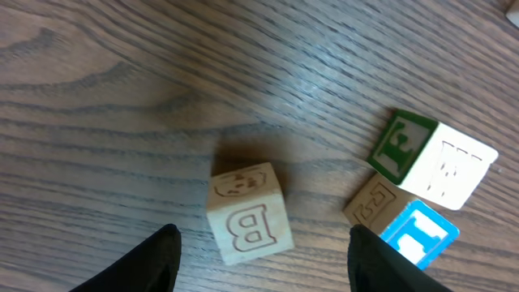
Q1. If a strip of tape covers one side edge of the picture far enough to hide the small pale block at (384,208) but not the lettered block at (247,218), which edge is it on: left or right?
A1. right

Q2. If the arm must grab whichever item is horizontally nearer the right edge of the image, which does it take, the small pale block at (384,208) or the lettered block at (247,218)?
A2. the small pale block

